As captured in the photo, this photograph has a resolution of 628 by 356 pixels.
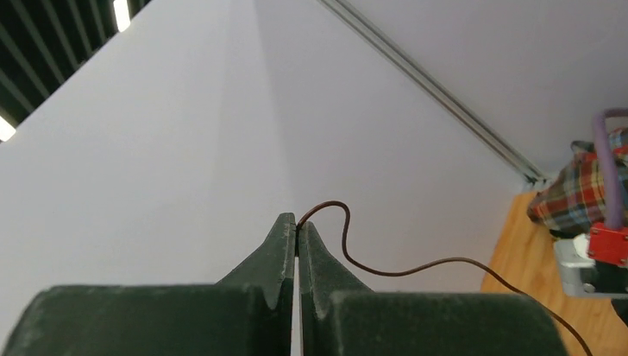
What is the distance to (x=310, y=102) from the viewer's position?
805mm

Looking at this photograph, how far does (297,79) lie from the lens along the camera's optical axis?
804 mm

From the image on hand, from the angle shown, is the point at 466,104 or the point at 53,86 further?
the point at 53,86

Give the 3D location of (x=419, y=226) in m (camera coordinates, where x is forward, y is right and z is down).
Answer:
(0.842, 0.235, 0.109)

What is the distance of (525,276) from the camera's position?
2.558 ft

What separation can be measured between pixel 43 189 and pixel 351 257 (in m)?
0.57

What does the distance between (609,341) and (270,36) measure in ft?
2.65

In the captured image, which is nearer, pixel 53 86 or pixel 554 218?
pixel 554 218

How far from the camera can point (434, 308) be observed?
0.112 ft

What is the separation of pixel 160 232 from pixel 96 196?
0.12 metres

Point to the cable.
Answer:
[411,271]

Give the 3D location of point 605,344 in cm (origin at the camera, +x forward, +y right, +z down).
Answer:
(57.8, 44.4, 25.4)

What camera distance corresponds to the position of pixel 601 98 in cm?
73.4

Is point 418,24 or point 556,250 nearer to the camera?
point 556,250

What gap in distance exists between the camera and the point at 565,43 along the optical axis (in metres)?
0.69

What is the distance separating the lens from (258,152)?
740mm

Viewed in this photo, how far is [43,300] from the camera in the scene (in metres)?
0.03

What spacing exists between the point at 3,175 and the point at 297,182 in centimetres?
50.0
